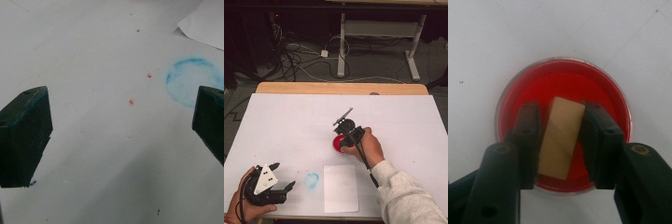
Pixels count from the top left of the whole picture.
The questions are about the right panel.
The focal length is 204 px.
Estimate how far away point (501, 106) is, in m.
0.116
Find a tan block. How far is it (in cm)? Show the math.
Position in the image: (560, 137)
Endpoints: (551, 176), (569, 100)
Size in the image = √((569 - 551)² + (176 - 100)²) = 78 px
Actual size ≈ 3.6 cm
Depth = focal length · actual size / size in the image = 204 · 3.6 / 78 = 9.4 cm
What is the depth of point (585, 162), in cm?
8.7
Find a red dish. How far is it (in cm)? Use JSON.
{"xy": [562, 84], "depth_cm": 12.1}
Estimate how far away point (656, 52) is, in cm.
13.9
